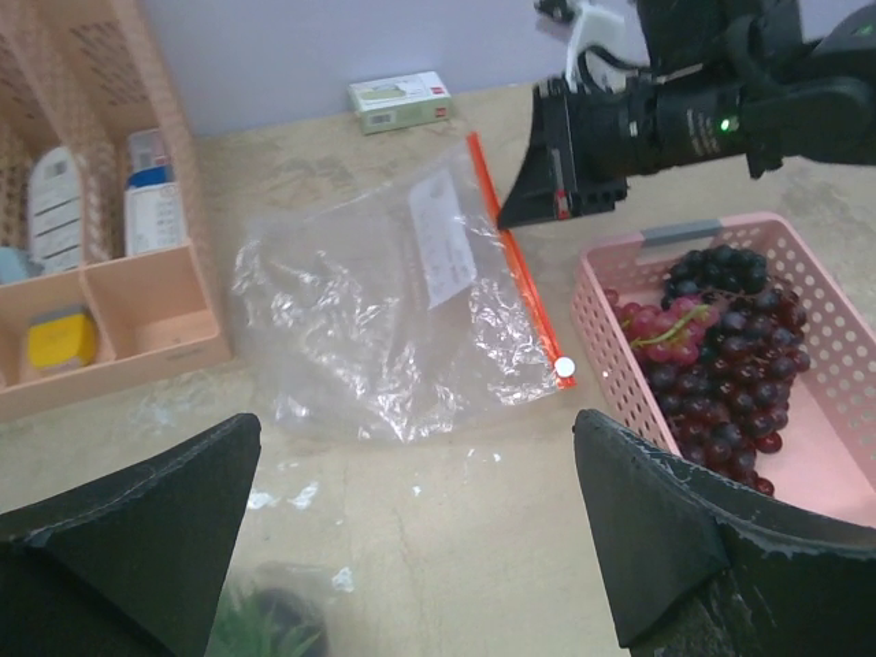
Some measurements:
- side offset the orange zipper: Right: 7.3 centimetres
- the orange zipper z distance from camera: 46.1 centimetres
